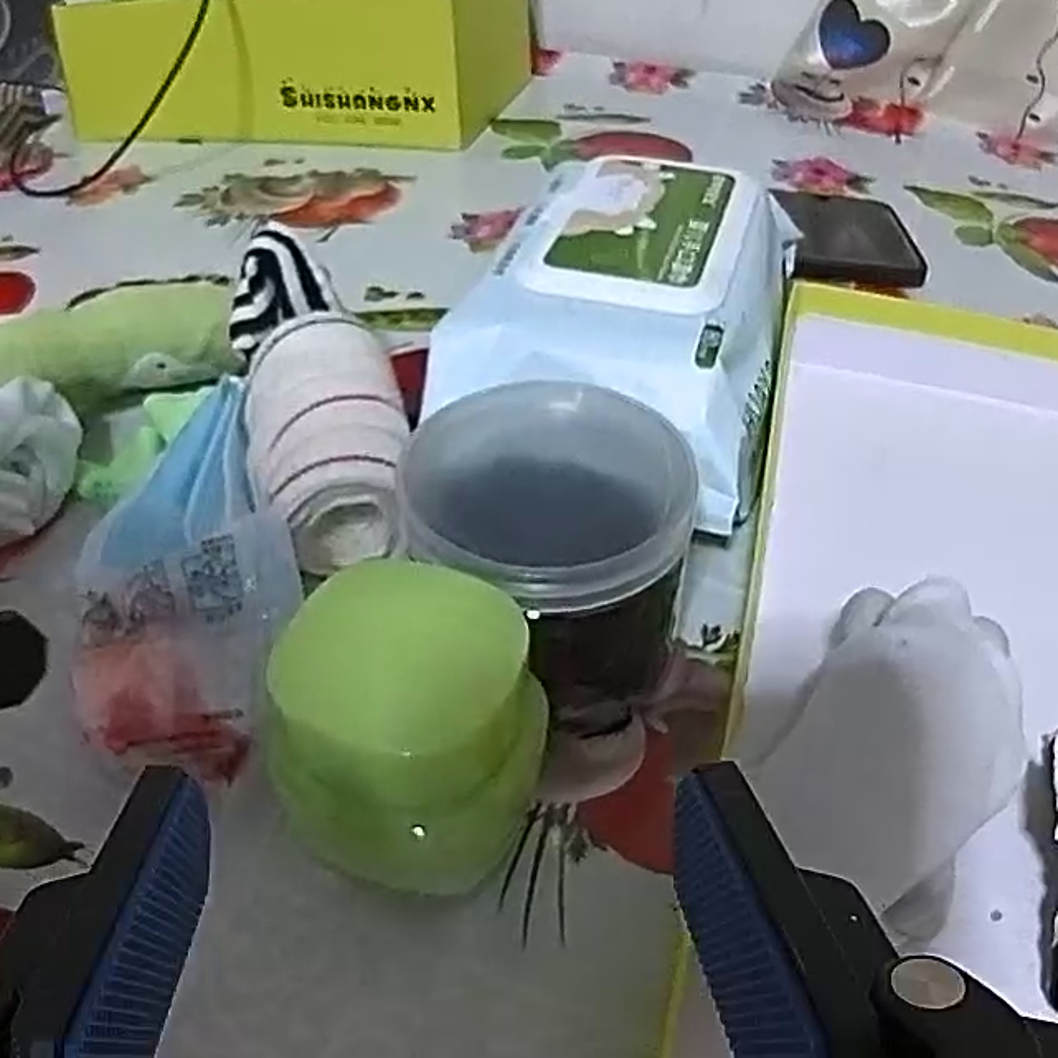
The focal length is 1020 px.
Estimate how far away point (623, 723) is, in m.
0.249
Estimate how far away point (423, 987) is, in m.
0.202
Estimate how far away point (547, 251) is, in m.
0.302
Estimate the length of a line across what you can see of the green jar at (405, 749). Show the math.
True size ≈ 7.0 cm
Opposite edges: (402, 893), (410, 560)
Size in the image = √((410 - 402)² + (893 - 560)²) = 333 px
